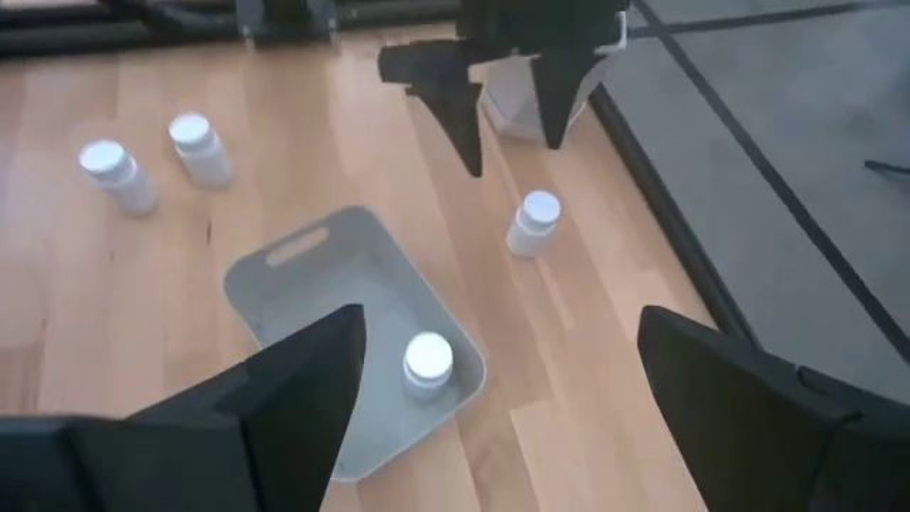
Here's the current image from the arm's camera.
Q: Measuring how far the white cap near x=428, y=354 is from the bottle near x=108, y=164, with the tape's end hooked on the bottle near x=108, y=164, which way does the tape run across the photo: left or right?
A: Right
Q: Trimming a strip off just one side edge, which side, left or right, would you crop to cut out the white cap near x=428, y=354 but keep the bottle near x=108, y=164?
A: Right
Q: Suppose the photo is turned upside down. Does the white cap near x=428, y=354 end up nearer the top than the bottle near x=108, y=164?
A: Yes
